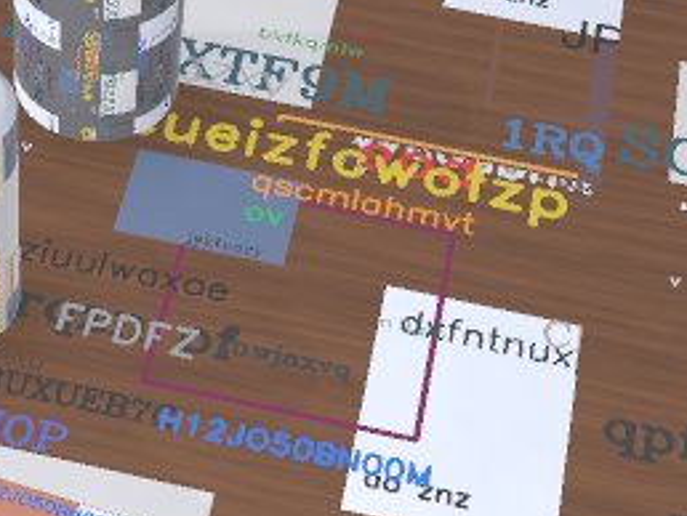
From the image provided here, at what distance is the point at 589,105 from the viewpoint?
0.981m

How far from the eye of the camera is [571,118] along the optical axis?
97.3cm

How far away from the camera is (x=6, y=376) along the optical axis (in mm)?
836

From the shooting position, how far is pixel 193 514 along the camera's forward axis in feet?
2.641

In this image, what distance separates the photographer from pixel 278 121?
0.949 metres
